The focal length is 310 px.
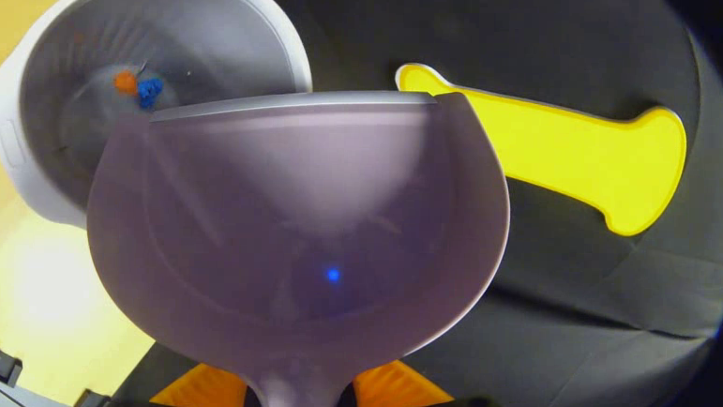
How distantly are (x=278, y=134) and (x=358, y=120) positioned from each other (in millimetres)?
47

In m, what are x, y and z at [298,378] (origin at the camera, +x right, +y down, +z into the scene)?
(-0.020, 0.074, 0.092)

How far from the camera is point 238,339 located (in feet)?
0.380

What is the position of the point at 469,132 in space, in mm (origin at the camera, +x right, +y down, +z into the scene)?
(63, -45, 160)

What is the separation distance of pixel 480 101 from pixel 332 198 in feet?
0.580

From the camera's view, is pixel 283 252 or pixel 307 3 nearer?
pixel 283 252

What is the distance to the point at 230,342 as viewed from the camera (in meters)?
0.111

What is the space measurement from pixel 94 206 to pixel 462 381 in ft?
2.023

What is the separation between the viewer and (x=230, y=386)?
0.081 metres

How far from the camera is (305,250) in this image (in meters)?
0.164

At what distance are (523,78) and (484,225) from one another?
15.7 cm

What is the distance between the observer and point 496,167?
142mm

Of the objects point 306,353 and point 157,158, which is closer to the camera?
point 306,353

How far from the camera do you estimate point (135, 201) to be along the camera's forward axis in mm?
135

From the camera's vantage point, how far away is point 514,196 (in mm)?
307

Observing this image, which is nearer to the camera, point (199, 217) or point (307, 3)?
point (199, 217)

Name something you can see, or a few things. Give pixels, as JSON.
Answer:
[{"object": "white ribbed bin", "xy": [224, 32]}]

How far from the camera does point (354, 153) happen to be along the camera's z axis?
16.8 cm
